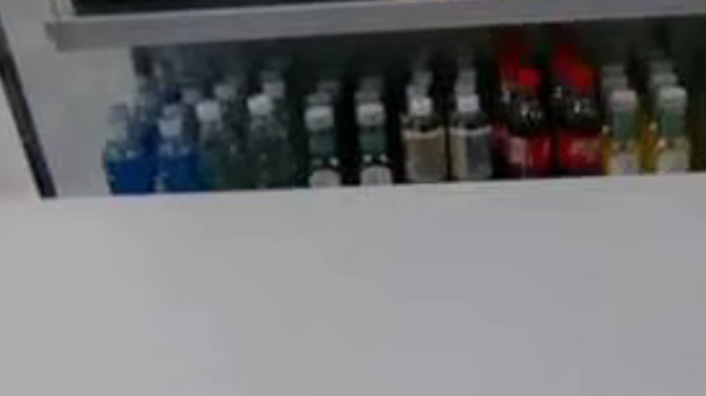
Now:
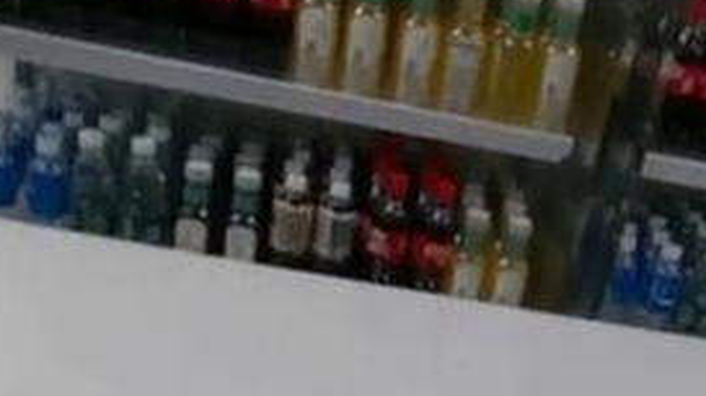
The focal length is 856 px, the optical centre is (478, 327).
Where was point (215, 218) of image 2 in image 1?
[346, 164]
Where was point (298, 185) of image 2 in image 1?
[423, 109]
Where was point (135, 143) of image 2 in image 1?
[252, 104]
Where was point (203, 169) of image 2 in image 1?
[323, 115]
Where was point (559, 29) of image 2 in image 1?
out of view
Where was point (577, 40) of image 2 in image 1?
out of view
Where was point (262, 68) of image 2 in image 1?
out of view
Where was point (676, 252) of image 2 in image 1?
out of view
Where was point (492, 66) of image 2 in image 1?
out of view
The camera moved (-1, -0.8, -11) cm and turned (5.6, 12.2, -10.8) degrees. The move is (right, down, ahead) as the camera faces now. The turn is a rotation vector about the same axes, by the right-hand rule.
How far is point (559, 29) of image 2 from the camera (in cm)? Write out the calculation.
Same point in image 1: out of view, so can't triangulate
Estimated depth ≈ 128.2 cm
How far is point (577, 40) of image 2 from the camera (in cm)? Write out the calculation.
Same point in image 1: out of view, so can't triangulate
Estimated depth ≈ 130.6 cm
